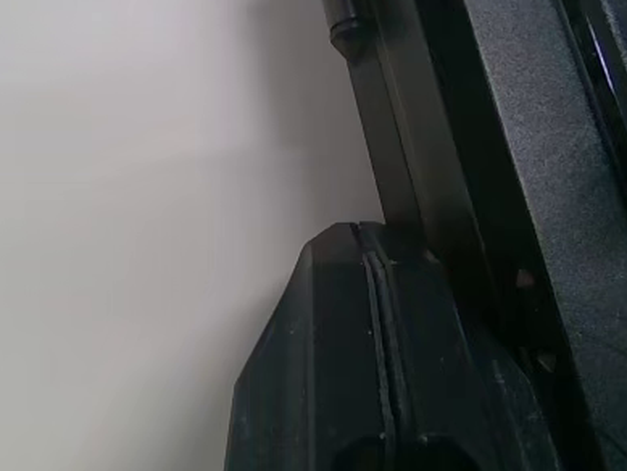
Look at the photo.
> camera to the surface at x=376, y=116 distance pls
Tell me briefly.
The surface at x=376, y=116 sits about 98mm away.
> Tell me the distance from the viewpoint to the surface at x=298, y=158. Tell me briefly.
Its depth is about 108mm.
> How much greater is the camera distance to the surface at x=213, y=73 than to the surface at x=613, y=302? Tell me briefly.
My estimate is 39mm.
